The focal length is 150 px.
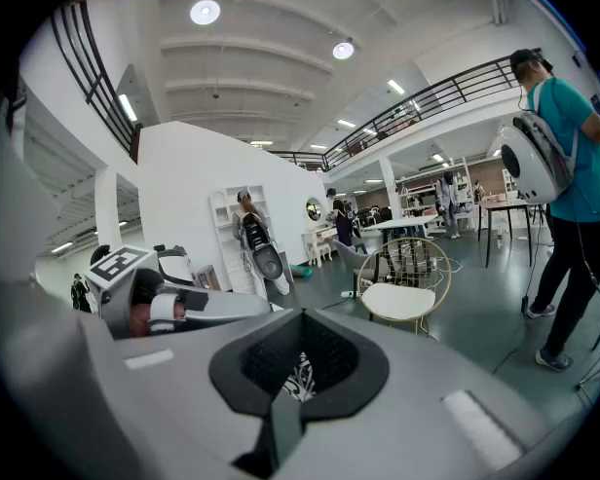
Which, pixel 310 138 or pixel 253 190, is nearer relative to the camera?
pixel 253 190

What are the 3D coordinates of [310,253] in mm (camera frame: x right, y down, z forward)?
(220, 294, 3137)

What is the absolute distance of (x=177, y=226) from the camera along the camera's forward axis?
6.295 feet

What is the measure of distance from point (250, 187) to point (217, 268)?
1.50m

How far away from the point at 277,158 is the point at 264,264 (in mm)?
2384

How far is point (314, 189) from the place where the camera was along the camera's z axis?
3.38 meters

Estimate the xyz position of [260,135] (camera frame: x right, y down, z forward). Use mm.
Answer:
(-2026, -5271, 6409)

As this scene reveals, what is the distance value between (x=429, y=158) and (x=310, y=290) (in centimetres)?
565.9

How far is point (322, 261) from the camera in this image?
322.4cm

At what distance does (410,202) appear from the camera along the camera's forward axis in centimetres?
362.3

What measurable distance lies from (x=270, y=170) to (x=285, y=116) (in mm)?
4934

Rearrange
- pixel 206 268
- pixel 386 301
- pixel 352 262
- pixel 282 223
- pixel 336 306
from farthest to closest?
pixel 282 223 → pixel 206 268 → pixel 336 306 → pixel 352 262 → pixel 386 301

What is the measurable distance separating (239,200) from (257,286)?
3.659 ft

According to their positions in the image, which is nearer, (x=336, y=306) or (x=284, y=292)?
(x=336, y=306)

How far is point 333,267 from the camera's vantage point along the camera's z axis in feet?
8.91

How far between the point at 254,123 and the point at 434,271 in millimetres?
7837

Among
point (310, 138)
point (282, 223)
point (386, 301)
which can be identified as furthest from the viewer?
point (310, 138)

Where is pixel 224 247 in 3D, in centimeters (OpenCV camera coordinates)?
(-120.8, 12.6, 221.1)

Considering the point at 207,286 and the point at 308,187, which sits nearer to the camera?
the point at 207,286

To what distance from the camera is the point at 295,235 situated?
9.885 feet

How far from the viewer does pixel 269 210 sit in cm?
268.9

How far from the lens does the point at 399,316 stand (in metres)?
0.53

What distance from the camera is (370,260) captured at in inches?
39.64
